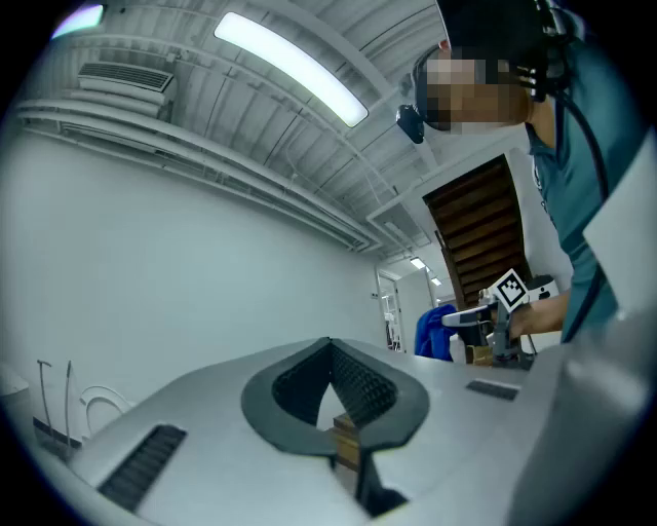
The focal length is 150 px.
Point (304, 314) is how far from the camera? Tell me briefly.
The range from the camera to point (304, 314) is 153.6 cm.

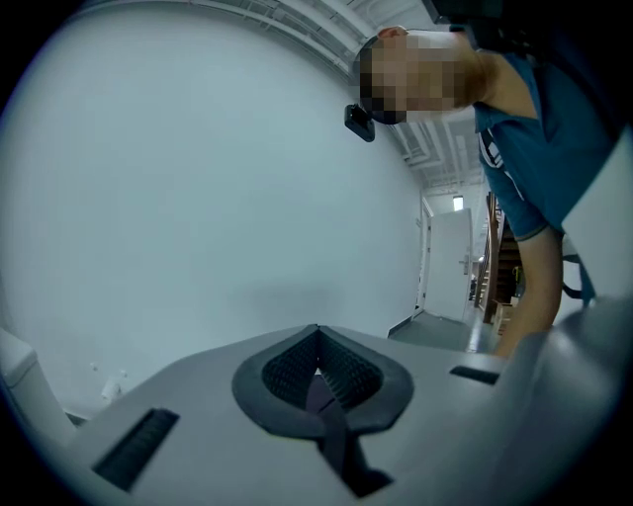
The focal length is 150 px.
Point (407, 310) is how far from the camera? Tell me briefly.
The range from the camera to point (407, 310) is 174.0 cm.

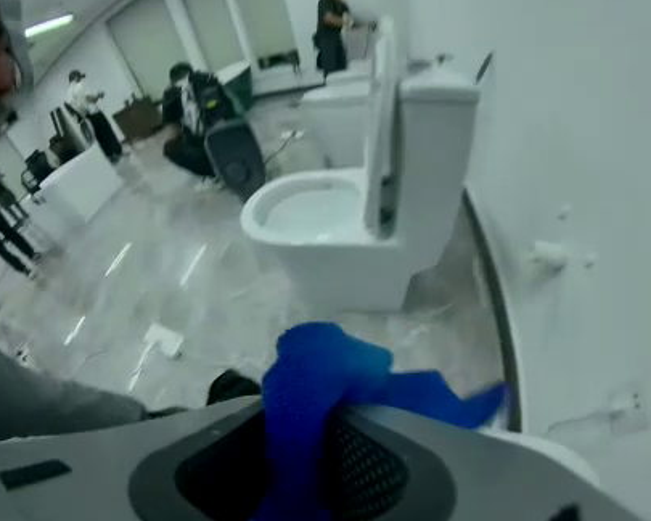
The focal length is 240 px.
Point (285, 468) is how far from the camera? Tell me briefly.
The range from the camera to point (285, 468) is 7.6 cm.

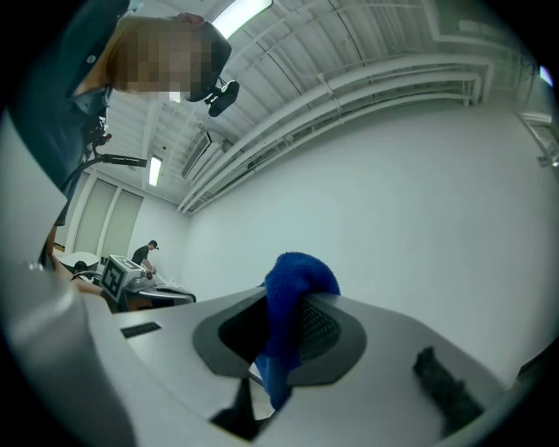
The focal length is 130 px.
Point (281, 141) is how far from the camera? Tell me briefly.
The range from the camera to point (281, 141) is 140.7 cm.

